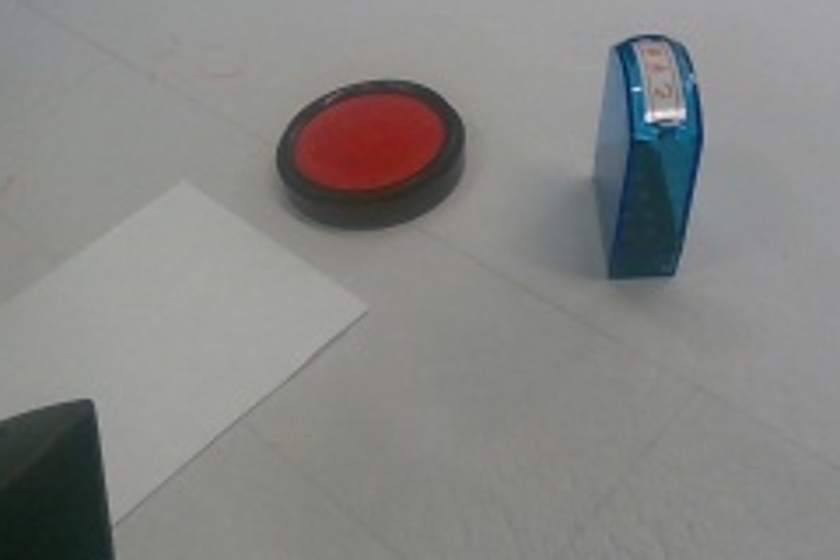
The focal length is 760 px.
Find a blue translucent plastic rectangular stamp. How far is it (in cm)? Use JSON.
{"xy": [645, 162], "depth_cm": 20.7}
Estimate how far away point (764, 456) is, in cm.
20.1
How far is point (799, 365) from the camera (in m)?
0.216
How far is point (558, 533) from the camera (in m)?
0.196
